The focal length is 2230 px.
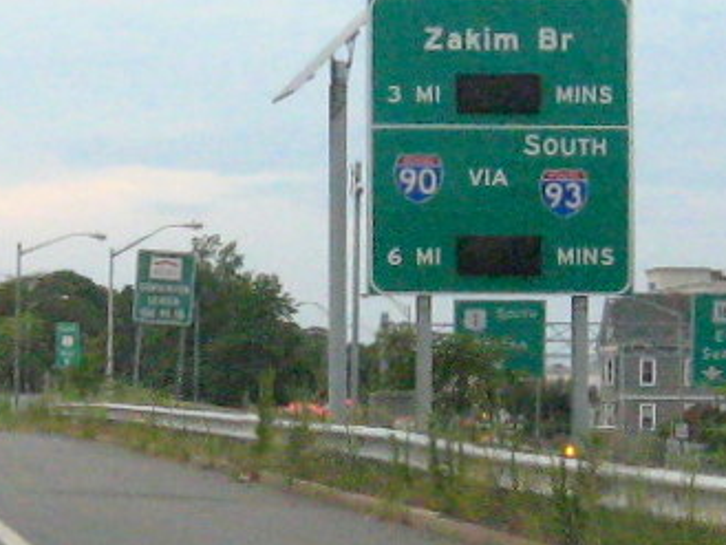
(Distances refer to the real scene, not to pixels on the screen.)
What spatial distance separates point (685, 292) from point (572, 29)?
30.5 meters

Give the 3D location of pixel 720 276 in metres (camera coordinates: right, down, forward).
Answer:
(11.97, 0.15, 74.61)

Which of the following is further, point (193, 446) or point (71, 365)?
point (71, 365)

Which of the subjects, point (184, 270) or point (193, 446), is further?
point (184, 270)

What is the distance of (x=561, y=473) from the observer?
50.9 ft

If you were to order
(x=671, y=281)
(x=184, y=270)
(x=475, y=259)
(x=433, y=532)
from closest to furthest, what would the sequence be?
(x=433, y=532), (x=475, y=259), (x=184, y=270), (x=671, y=281)

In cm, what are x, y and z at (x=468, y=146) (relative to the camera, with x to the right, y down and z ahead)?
(101, -120, 2123)

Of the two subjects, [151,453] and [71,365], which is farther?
[71,365]

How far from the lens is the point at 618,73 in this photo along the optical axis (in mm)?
21049

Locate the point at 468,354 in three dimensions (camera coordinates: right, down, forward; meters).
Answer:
(1.97, 1.52, 41.49)

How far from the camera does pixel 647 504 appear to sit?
14280mm

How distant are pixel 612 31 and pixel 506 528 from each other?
6.20 meters

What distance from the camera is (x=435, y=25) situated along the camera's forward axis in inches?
848

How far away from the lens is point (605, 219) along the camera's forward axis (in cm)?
2092

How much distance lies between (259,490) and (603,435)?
8.18m

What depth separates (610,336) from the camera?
51726mm

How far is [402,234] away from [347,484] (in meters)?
2.53

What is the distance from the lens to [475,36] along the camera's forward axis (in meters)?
21.4

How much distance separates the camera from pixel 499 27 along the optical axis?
21.4 m

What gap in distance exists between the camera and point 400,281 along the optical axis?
21124 mm

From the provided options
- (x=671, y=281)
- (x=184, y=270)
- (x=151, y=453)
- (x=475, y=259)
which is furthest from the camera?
(x=671, y=281)

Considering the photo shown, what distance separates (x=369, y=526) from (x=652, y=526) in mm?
4951

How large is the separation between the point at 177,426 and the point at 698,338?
823cm
